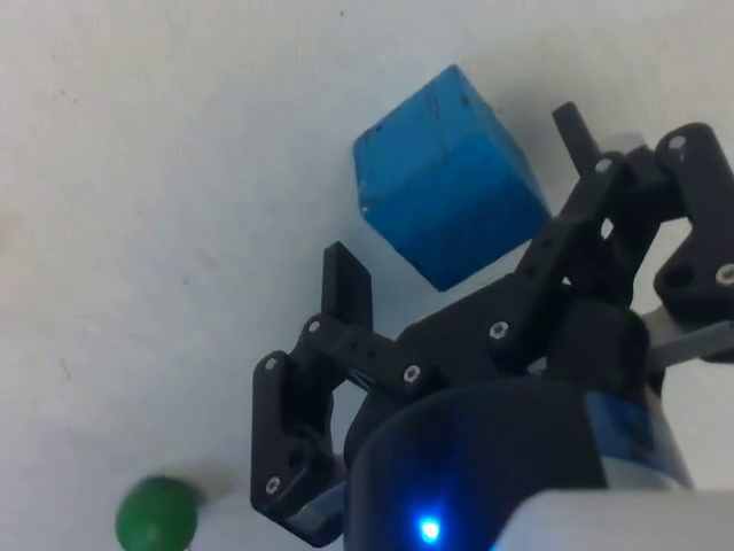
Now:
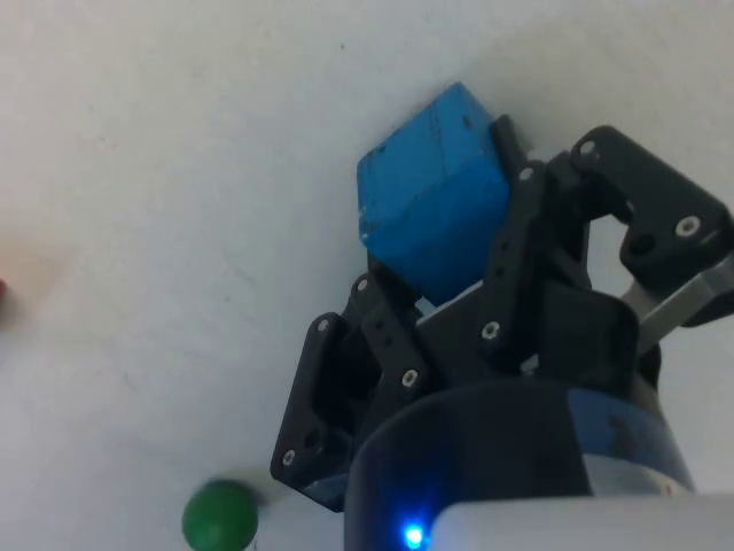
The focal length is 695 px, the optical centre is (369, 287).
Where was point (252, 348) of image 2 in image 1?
[209, 337]
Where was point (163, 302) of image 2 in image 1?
[113, 282]
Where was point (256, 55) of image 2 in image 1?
[246, 14]
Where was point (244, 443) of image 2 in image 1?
[189, 439]
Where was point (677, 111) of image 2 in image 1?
[673, 114]
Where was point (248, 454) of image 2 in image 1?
[192, 450]
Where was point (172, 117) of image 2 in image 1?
[144, 76]
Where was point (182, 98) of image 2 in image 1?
[158, 55]
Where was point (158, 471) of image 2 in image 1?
[90, 466]
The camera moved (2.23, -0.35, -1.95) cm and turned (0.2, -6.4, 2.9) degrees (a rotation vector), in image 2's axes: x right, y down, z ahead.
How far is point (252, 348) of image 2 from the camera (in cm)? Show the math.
Match in image 1: (209, 337)
Lens distortion: small
Corrected for the turn = (209, 337) rotated by (-0.2, 6.4, -2.9) degrees = (292, 344)
Parallax in x = 292 - 252 = 40 px
Pixels from centre = 292 - 369 = -77 px
Depth = (focal length × move right - pixels from centre × move ahead) / parallax = (695 × 2.23 - (-77) × (-1.95)) / 40 = (1549.85 - 150.15) / 40 = 1399.7 / 40 = 35.0 cm
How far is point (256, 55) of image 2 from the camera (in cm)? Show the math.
Match in image 1: (246, 14)
Lens distortion: small
Corrected for the turn = (246, 14) rotated by (-0.2, 6.4, -2.9) degrees = (312, 25)
Parallax in x = 312 - 256 = 56 px
Pixels from centre = 312 - 369 = -57 px
Depth = (focal length × move right - pixels from centre × move ahead) / parallax = (695 × 2.23 - (-57) × (-1.95)) / 56 = (1549.85 - 111.15) / 56 = 1438.7 / 56 = 25.7 cm
